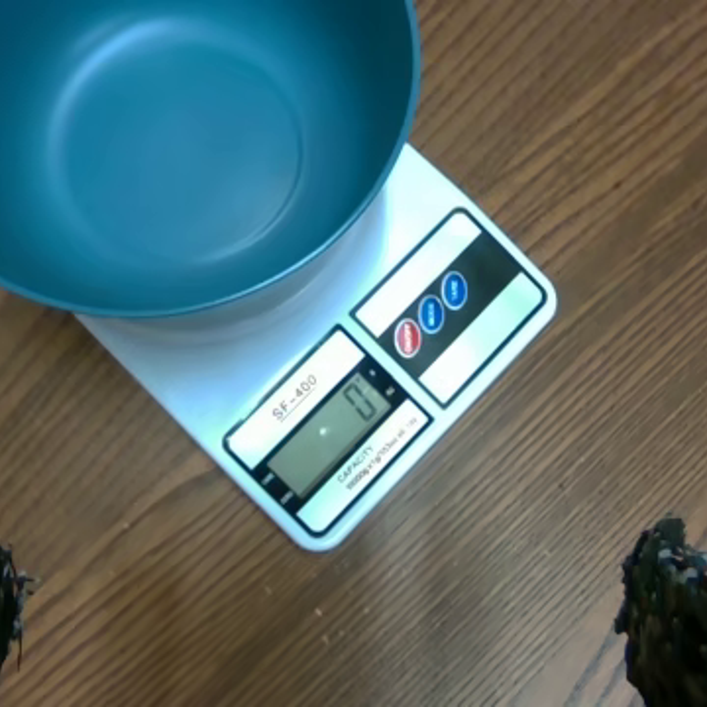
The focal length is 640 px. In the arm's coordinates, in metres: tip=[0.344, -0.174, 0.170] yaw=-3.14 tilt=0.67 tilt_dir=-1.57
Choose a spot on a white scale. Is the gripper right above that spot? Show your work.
White scale: pixel (319, 376)
Spot straight below the gripper: (324, 525)
Error right in the image ≈ -0.003 m
Error up in the image ≈ 0.059 m
Image right, in the arm's axes = (cos(yaw), sin(yaw)) = (cos(-3.14), sin(-3.14)) = (-1.000, -0.002)
Image up, in the arm's axes = (-sin(yaw), cos(yaw)) = (0.002, -1.000)
Move = error right × image right + error up × image up = -0.003 × (-1.000, -0.002) + 0.059 × (0.002, -1.000) = (0.003, -0.059) m
Goal = tip + move = (0.344, -0.174) + (0.003, -0.059) = (0.347, -0.233) m
Length of the move = √(0.003² + (-0.059)²) = 0.059 m
Lined up (within 0.02 m)? 0.059 ≥ 0.02, so no
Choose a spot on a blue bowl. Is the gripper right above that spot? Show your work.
Blue bowl: pixel (140, 146)
Spot straight below the gripper: (324, 525)
Error right in the image ≈ -0.077 m
Error up in the image ≈ 0.148 m
Image right, in the arm's axes = (cos(yaw), sin(yaw)) = (cos(-3.14), sin(-3.14)) = (-1.000, -0.002)
Image up, in the arm's axes = (-sin(yaw), cos(yaw)) = (0.002, -1.000)
Move = error right × image right + error up × image up = -0.077 × (-1.000, -0.002) + 0.148 × (0.002, -1.000) = (0.077, -0.148) m
Goal = tip + move = (0.344, -0.174) + (0.077, -0.148) = (0.421, -0.322) m
Length of the move = √(0.077² + (-0.148)²) = 0.167 m
Lined up (within 0.02 m)? 0.167 ≥ 0.02, so no
